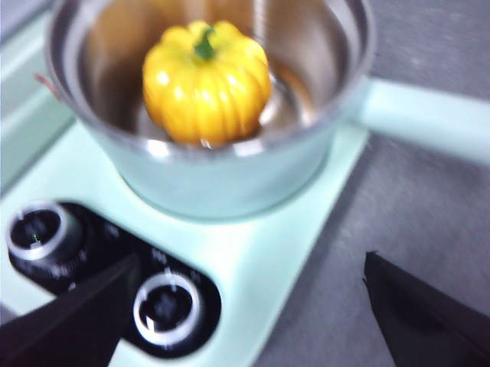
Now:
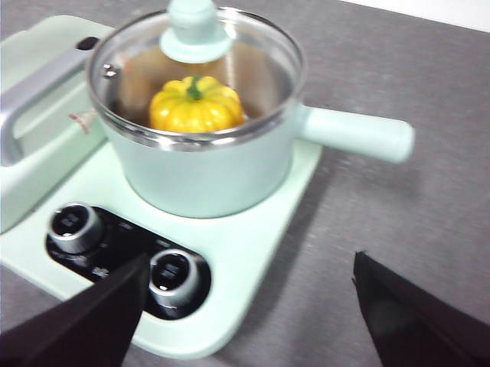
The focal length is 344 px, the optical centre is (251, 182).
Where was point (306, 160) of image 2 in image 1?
[351, 142]
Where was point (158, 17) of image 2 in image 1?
out of view
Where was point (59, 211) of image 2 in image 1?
[21, 217]
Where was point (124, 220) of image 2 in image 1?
[110, 223]
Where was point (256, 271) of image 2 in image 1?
[281, 304]
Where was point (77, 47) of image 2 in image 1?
out of view
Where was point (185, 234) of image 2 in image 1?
[189, 245]
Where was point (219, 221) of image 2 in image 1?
[233, 228]
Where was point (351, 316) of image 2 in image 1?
hidden
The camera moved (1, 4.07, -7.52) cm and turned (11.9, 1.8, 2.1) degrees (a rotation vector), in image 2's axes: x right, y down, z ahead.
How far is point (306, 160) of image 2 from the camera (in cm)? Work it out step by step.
Match in image 1: (351, 142)
Lens distortion: small
With the camera's turn undone = (351, 142) rotated by (-11.9, -1.8, -2.1) degrees = (339, 210)
Parallax in y = 210 − 160 = 50 px
Pixels from centre = 210 − 182 = 28 px
Depth = (focal length × move down − pixels from centre × move ahead) / parallax = (344 × 4.07 − 28 × (-7.52)) / 50 = (1400.08 − (-210.56)) / 50 = 1610.64 / 50 = 32.2 cm
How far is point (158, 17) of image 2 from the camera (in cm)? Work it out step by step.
Match in image 1: out of view, so can't triangulate
Estimated depth ≈ 28.5 cm
